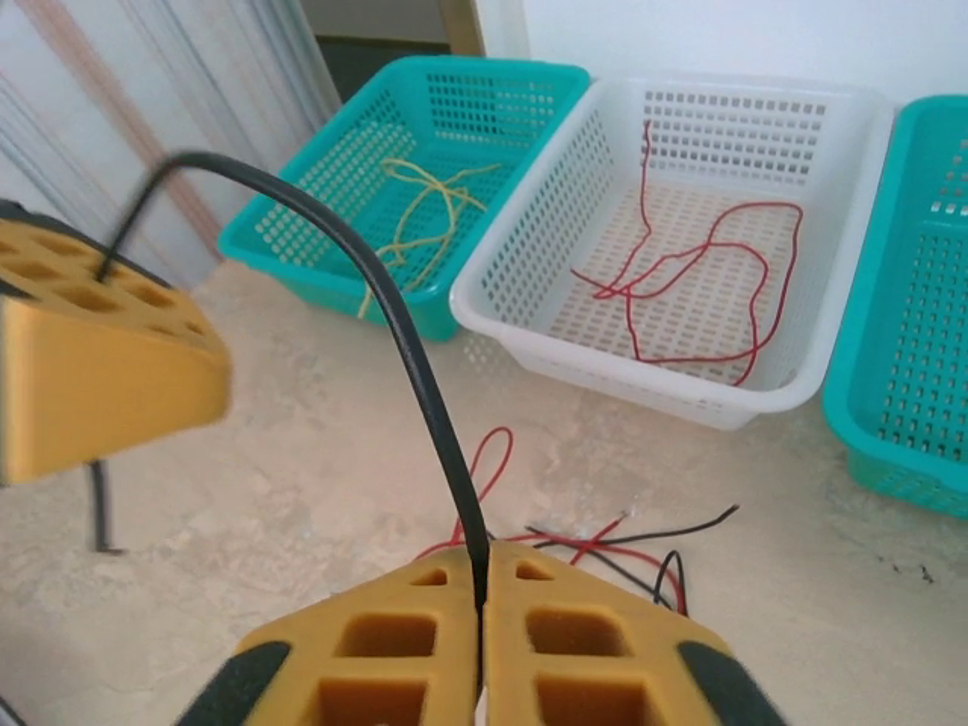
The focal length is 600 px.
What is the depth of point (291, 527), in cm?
49.3
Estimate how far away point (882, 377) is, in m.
0.453
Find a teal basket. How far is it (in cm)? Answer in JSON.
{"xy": [896, 394], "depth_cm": 44.4}
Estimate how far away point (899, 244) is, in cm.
50.8
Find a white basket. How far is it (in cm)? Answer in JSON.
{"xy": [734, 139], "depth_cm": 58.0}
